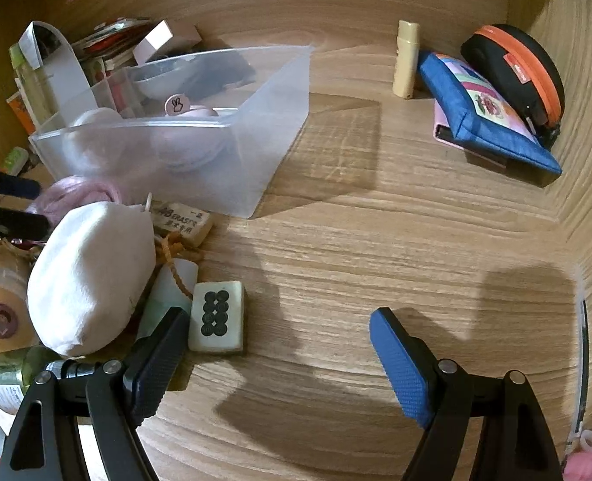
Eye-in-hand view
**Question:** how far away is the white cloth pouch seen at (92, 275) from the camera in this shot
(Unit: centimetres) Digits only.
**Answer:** 7.9

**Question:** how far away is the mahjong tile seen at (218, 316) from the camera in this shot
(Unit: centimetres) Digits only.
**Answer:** 11.7

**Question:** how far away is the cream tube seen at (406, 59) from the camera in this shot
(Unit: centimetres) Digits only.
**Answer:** 24.1

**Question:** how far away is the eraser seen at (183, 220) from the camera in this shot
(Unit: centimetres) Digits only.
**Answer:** 15.8

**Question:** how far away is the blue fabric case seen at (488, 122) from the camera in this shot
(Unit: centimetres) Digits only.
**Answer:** 15.6

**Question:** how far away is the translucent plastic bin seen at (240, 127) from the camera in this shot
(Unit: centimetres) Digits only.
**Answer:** 12.1

